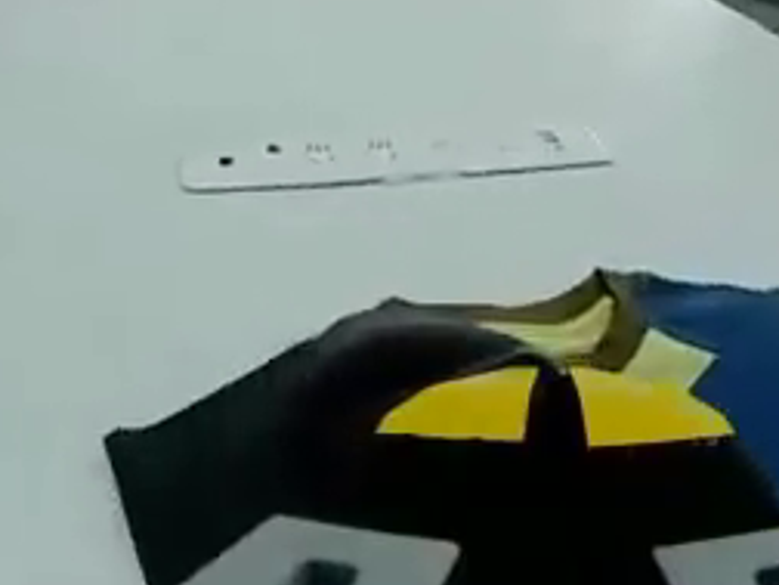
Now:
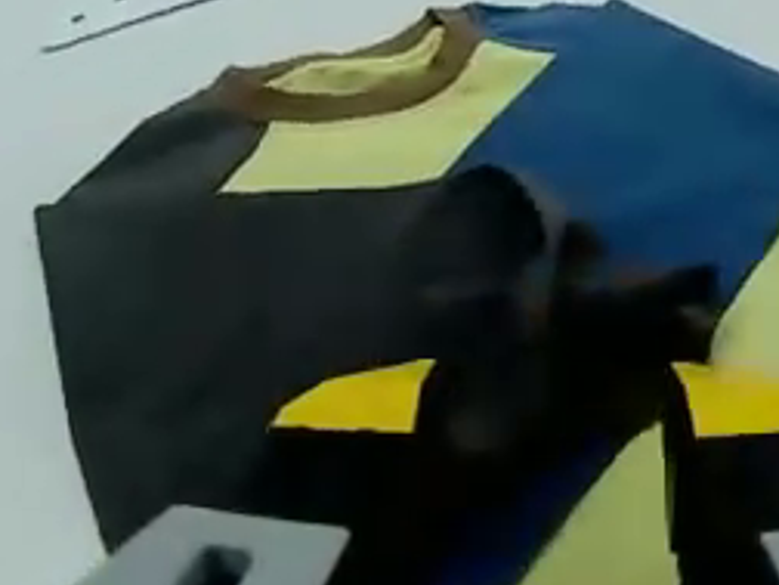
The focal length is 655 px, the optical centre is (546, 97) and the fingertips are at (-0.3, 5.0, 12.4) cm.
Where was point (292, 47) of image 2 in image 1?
[456, 284]
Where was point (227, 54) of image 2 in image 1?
[384, 270]
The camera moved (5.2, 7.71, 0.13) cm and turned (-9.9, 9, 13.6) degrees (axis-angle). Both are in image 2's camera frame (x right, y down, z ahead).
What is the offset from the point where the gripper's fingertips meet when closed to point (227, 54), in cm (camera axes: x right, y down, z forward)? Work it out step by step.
In image 1: (384, 270)
Lens distortion: too large to triangulate
Estimated depth: about 31.1 cm
Right of the camera: about -16.6 cm
Down from the camera: about -2.2 cm
Offset = (right, down, depth) - fingertips = (-16.6, -2.2, 31.1) - (-0.3, 5.0, 12.4) = (-16.3, -7.2, 18.7) cm
Is that point where the fingertips would close? no
